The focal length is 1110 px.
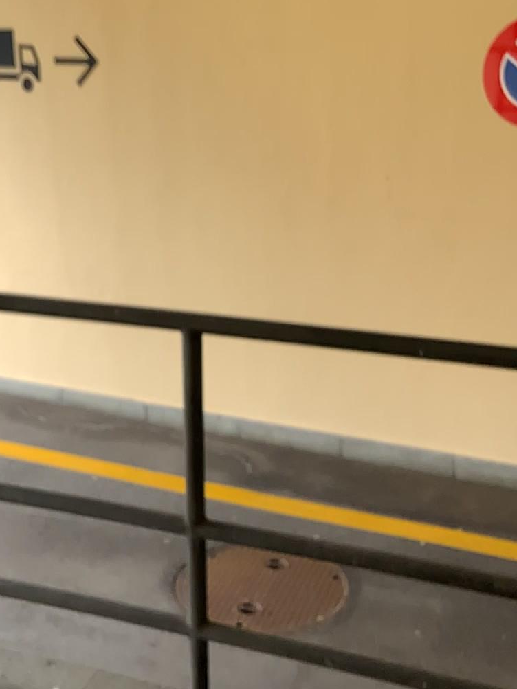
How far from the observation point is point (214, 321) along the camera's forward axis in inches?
84.2

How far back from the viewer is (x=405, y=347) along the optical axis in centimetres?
198

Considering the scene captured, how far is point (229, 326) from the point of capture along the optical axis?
7.13 feet

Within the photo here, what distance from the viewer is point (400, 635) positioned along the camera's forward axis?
4.30 meters
